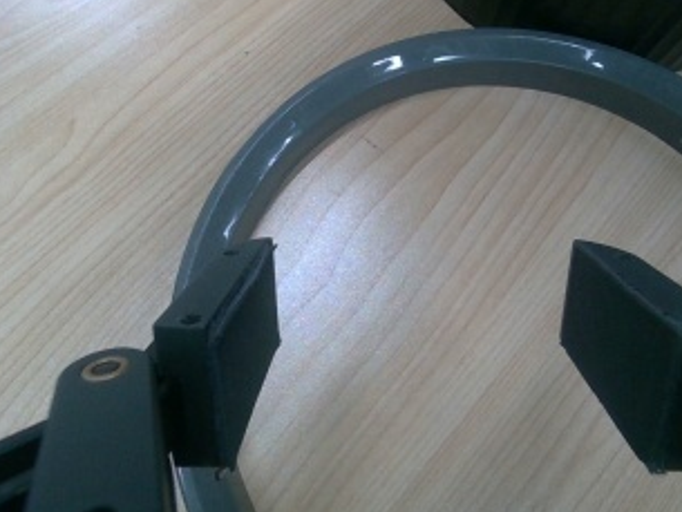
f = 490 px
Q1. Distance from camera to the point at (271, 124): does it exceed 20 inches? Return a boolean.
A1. false

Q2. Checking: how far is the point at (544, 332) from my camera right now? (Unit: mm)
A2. The point at (544, 332) is at a depth of 179 millimeters.

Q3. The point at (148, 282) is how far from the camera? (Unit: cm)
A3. The point at (148, 282) lies at roughly 18.8 centimeters from the camera.

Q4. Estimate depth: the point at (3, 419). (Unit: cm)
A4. The distance from the camera to the point at (3, 419) is 17.3 centimeters.

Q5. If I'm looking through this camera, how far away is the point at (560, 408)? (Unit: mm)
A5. The point at (560, 408) lies at roughly 170 millimeters from the camera.

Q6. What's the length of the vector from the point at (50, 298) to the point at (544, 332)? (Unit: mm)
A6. The segment joining the point at (50, 298) and the point at (544, 332) has a length of 185 millimeters.

